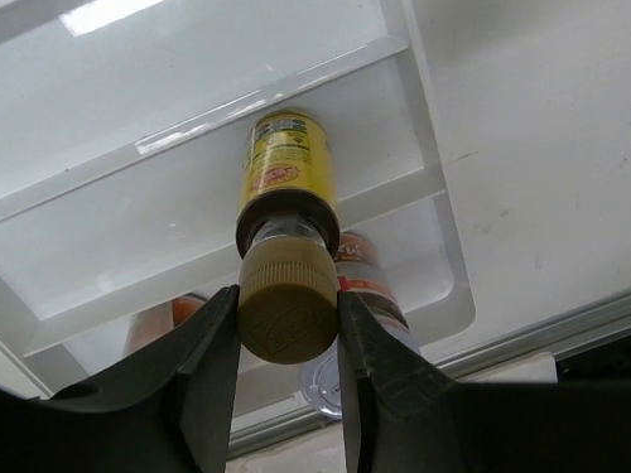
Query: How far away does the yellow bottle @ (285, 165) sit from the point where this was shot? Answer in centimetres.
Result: I'd estimate 18.8 cm.
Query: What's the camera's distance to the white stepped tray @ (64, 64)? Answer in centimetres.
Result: Looks like 24.0 cm.
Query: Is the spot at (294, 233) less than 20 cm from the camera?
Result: yes
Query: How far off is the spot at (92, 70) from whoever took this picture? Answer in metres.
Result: It's about 0.243 m away.
